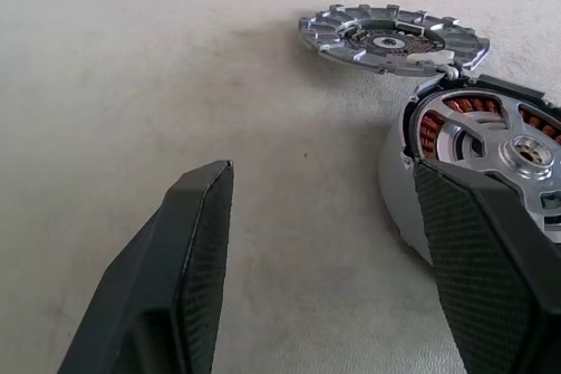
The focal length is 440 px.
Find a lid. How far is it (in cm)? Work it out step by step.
Location: (395, 40)
Edges: (301, 21), (482, 58)
Size in the image = √((482 − 301)² + (58 − 21)²) = 185 px
Actual size ≈ 8.6 cm
Depth = focal length × actual size / size in the image = 440 × 8.6 / 185 = 20.5 cm
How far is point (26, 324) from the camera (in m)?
0.12
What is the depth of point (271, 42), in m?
0.23
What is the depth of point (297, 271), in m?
0.14
